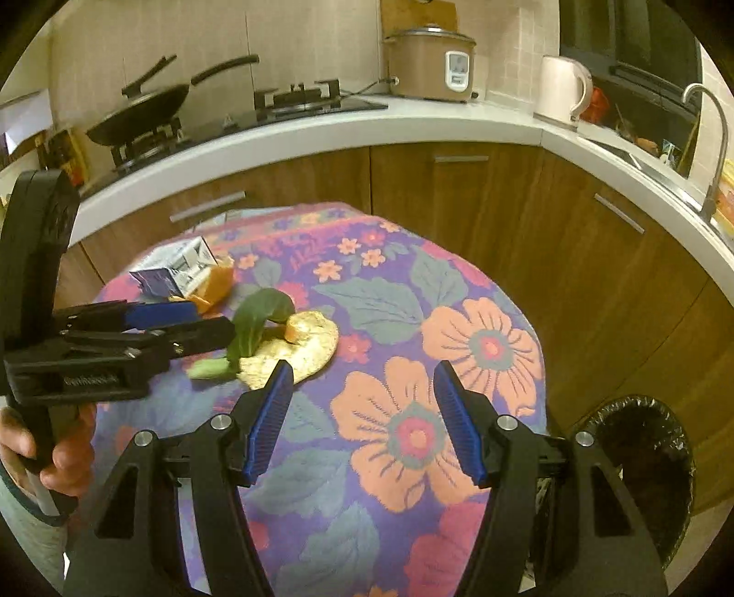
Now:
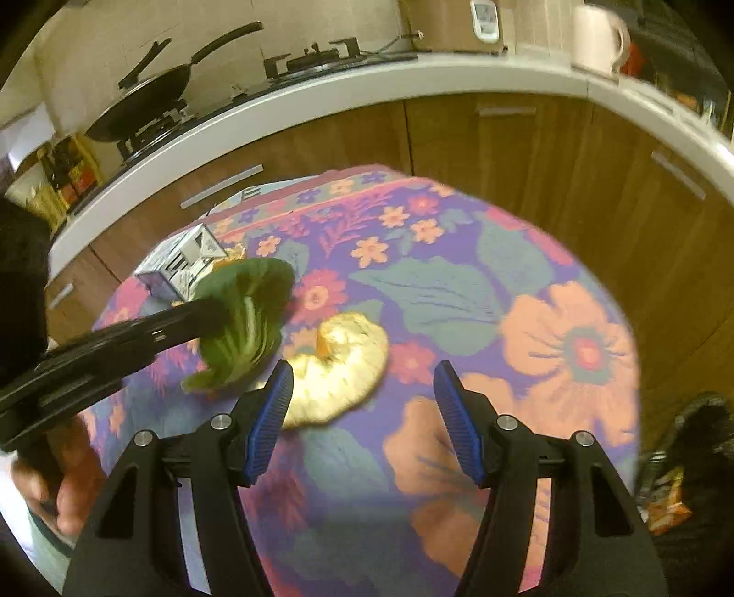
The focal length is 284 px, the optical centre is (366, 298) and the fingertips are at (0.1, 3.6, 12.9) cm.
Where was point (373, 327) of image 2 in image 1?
[328, 322]
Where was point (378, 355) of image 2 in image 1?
[331, 342]
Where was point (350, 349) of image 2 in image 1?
[310, 337]
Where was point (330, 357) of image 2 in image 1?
[294, 342]
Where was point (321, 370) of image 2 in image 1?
[287, 351]
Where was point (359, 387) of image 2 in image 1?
[317, 364]
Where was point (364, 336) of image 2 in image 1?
[320, 328]
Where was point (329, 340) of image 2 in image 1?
[296, 329]
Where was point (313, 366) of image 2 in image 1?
[282, 348]
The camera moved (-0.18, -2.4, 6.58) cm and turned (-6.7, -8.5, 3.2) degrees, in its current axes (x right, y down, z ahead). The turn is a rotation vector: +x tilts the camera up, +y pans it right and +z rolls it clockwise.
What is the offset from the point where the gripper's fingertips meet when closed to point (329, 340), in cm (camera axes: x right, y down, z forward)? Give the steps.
In image 1: (296, 329)
Lens distortion: small
Without the rotation = (296, 329) rotated by (6.7, 8.5, -3.2) degrees = (341, 298)
Parallax in y = 298 - 340 = -42 px
Pixels from centre = 298 - 298 = 0 px
Depth = (focal length · move down - pixels from centre · move ahead) / parallax = (284 · (-2.4) - 0 · 6.58) / (-42) = (-681.6 - 0) / (-42) = -681.6 / (-42) = 16.2 cm
Right of the camera = (x - centre x) · depth / focal length = (329 - 366) · 16.2 / 284 = -2.1 cm
Down from the camera = (y - centre y) · depth / focal length = (340 - 298) · 16.2 / 284 = 2.4 cm
From the fingertips = (right, down, depth) - fingertips = (-2.1, 2.4, 16.2) - (0.1, 3.6, 12.9) = (-2.2, -1.2, 3.3) cm
If I closed now, would that point be between the fingertips? no
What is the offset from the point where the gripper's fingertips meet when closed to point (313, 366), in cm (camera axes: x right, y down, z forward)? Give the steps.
In image 1: (282, 348)
Lens distortion: small
Without the rotation = (282, 348) rotated by (6.7, 8.5, -3.2) degrees = (329, 316)
Parallax in y = 316 - 366 = -50 px
Pixels from centre = 316 - 298 = 18 px
Depth = (focal length · move down - pixels from centre · move ahead) / parallax = (284 · (-2.4) - 18 · 6.58) / (-50) = (-681.6 - 118.44) / (-50) = -800.04 / (-50) = 16.0 cm
Right of the camera = (x - centre x) · depth / focal length = (313 - 366) · 16.0 / 284 = -3.0 cm
Down from the camera = (y - centre y) · depth / focal length = (366 - 298) · 16.0 / 284 = 3.8 cm
From the fingertips = (right, down, depth) - fingertips = (-3.0, 3.8, 16.0) - (0.1, 3.6, 12.9) = (-3.1, 0.2, 3.1) cm
If I closed now, would that point be between the fingertips? no
